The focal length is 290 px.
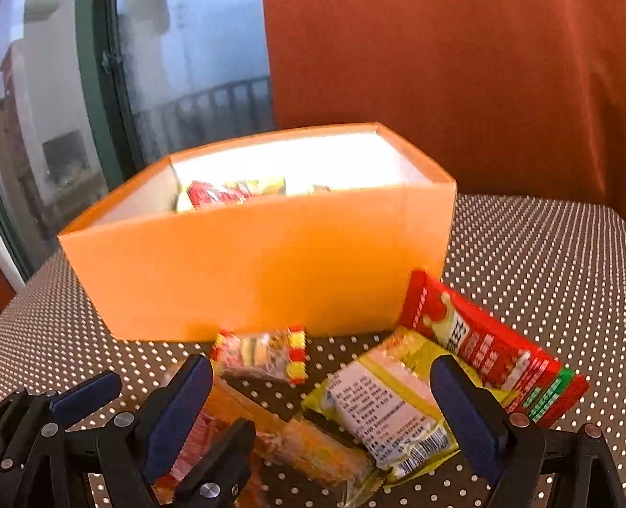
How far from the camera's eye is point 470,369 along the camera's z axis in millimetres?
147

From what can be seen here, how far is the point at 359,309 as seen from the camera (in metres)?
0.194

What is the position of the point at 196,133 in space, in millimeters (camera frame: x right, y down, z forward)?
(-243, -256, 546)

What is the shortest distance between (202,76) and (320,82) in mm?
298

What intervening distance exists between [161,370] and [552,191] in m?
0.591

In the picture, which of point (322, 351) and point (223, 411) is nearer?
point (223, 411)

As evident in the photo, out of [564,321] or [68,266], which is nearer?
[564,321]

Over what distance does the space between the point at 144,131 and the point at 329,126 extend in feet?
1.534

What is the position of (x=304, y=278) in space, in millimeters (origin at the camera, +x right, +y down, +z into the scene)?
(-5, 15, 180)

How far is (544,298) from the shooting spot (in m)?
0.209

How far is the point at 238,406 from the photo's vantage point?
0.490 ft

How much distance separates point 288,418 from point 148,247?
137 mm

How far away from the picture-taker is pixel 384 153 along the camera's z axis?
0.308 meters

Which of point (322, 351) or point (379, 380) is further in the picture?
point (322, 351)

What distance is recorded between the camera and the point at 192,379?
9.1 cm

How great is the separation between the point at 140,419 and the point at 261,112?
21.81 inches

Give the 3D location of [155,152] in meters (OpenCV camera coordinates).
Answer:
(-0.355, -0.236, 0.573)

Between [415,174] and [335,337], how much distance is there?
0.138m

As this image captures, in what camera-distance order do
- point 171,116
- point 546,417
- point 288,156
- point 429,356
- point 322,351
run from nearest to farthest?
point 546,417
point 429,356
point 322,351
point 288,156
point 171,116

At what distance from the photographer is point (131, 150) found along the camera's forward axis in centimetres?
54.9

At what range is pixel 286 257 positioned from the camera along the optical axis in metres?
0.171

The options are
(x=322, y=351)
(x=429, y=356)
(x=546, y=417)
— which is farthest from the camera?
(x=322, y=351)

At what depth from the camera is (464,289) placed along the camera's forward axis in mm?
233
